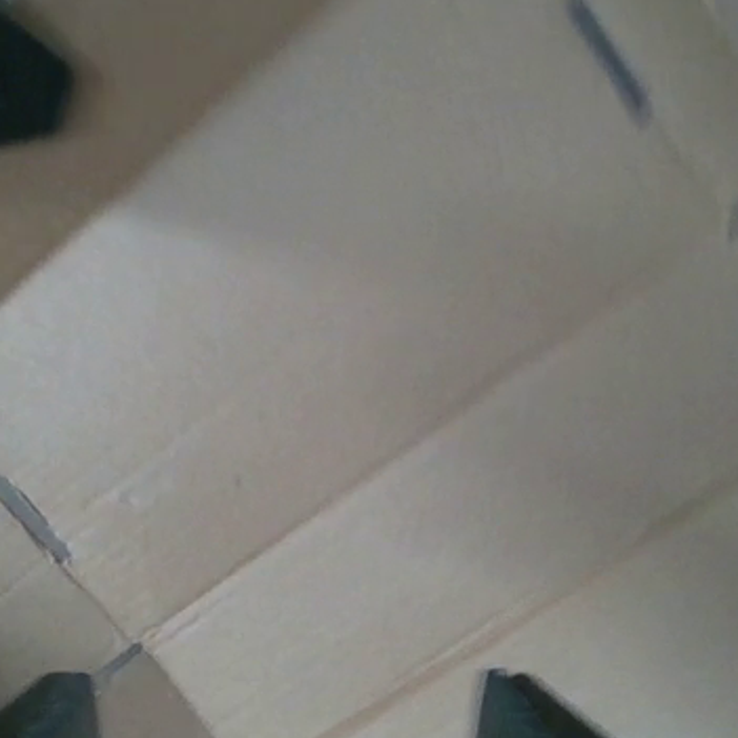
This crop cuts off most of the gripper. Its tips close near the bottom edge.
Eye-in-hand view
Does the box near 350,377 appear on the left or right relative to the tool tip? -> For the box near 350,377, it's right.
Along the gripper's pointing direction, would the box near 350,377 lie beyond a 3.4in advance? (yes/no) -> yes
